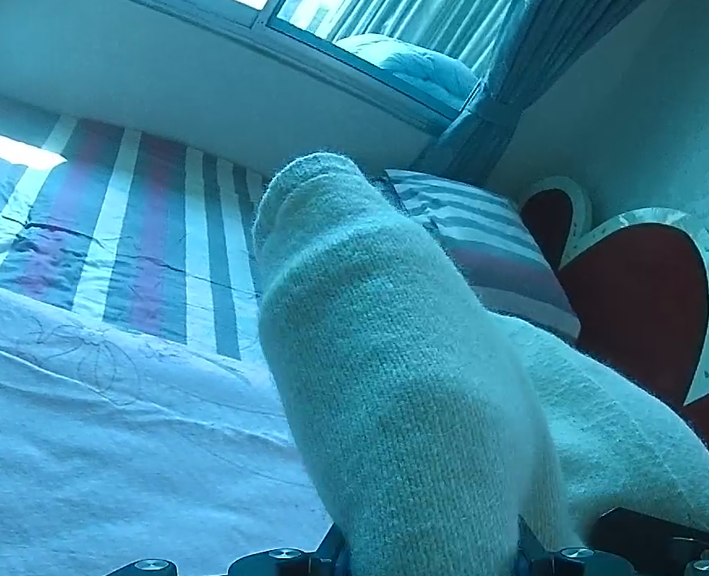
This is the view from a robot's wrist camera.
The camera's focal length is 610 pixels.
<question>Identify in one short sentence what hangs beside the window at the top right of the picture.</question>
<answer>It is a curtain that has been tied back.</answer>
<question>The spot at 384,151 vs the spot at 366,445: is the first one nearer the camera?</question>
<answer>No.</answer>
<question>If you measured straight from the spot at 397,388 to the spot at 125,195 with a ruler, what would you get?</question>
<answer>Measured point to point, the spot at 397,388 and the spot at 125,195 are 140 cm apart.</answer>
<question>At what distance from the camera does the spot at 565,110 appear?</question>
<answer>In this image, the depth of the spot at 565,110 is roughly 208 cm.</answer>
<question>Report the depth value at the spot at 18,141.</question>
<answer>In this image, the depth of the spot at 18,141 is roughly 135 cm.</answer>
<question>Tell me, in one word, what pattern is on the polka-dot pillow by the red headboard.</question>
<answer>Striped</answer>
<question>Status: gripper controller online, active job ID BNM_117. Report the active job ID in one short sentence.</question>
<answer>The active job ID is BNM_117.</answer>
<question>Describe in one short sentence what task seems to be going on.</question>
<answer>The gripper seems to be handling a pale knitted item over a bed.</answer>
